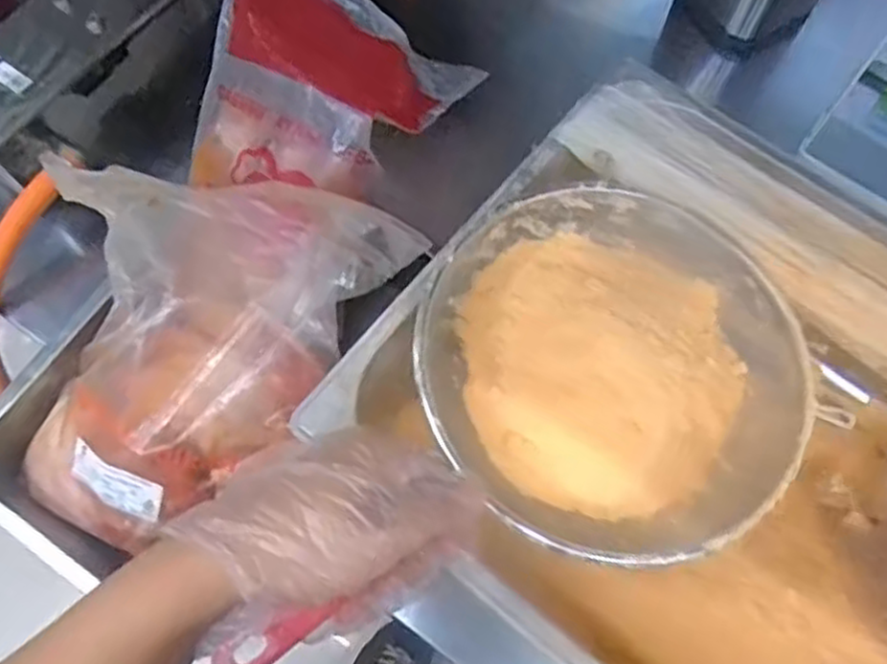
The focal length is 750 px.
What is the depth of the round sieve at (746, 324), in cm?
43.3
